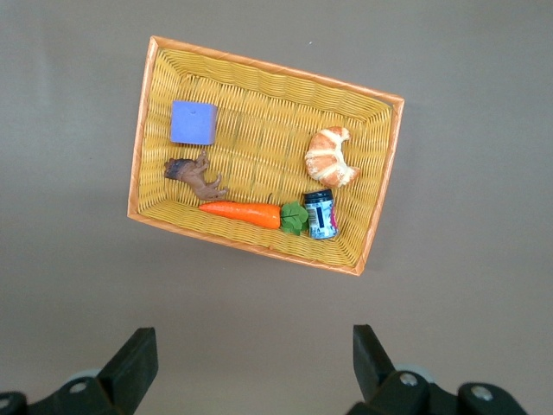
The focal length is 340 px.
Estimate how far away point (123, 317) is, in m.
0.62
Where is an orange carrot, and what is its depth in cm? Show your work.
Location: (263, 215)
Edge pixels: (205, 203), (280, 218)
Apparent size = √((280 - 205)² + (218 - 203)²) = 76 px
Actual size ≈ 13.3 cm
Depth = focal length × actual size / apparent size = 340 × 13.3 / 76 = 59.5 cm
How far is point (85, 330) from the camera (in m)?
0.62
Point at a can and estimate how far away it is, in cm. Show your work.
Location: (320, 202)
Edge pixels: (317, 191), (325, 237)
Apparent size = √((325 - 317)² + (237 - 191)²) = 47 px
Actual size ≈ 7.5 cm
Depth = focal length × actual size / apparent size = 340 × 7.5 / 47 = 54.3 cm
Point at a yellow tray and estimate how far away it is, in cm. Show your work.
Location: (273, 105)
Edge pixels: (136, 128), (386, 187)
Apparent size = √((386 - 136)² + (187 - 128)²) = 257 px
Actual size ≈ 39.1 cm
Depth = focal length × actual size / apparent size = 340 × 39.1 / 257 = 51.7 cm
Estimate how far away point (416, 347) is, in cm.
61.1
